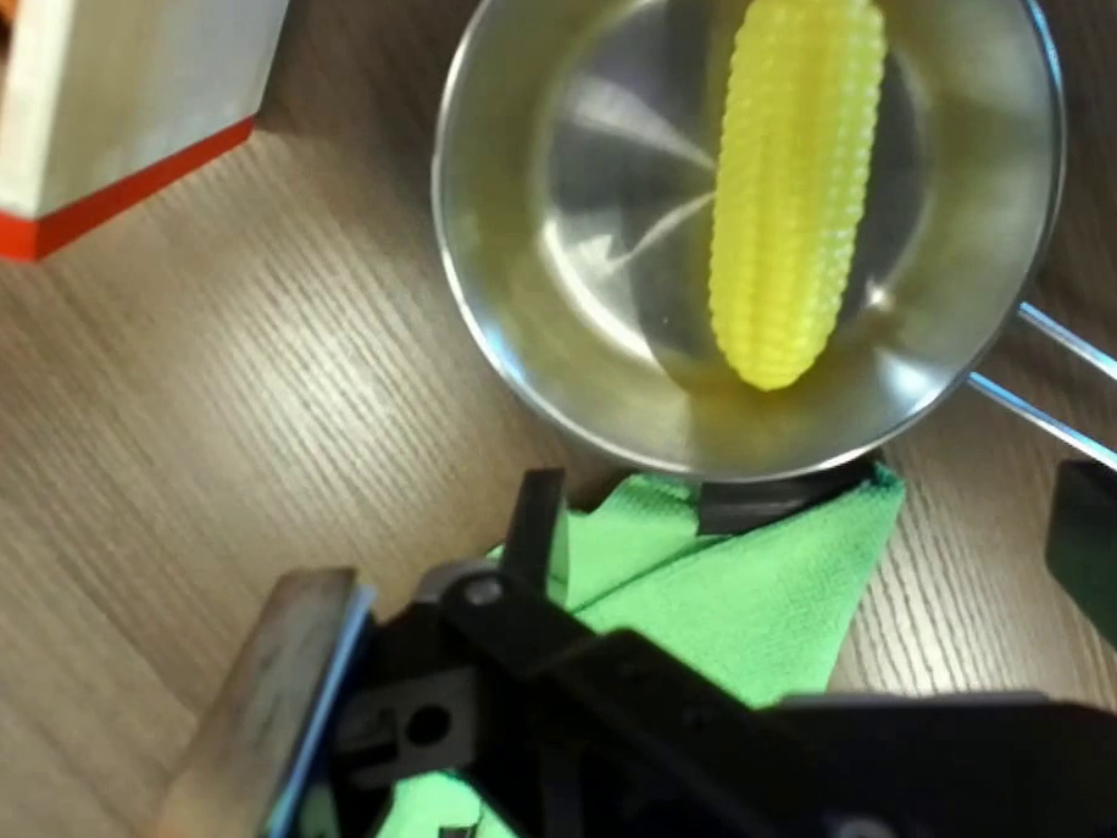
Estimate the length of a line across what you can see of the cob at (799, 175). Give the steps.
Physical size ≈ 3.2 cm
Endpoints: (717, 164), (867, 185)
Size in pixels = √((867 - 717)² + (185 - 164)²) = 151 px
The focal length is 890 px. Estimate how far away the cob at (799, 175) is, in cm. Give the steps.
Depth = focal length × physical size / size in pixels = 890 × 3.2 / 151 = 18.9 cm
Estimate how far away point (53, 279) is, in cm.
20.6
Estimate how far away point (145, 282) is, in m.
0.21
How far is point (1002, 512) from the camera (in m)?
0.27
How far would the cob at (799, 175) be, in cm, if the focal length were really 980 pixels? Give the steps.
Depth = focal length × physical size / size in pixels = 980 × 3.2 / 151 = 20.8 cm
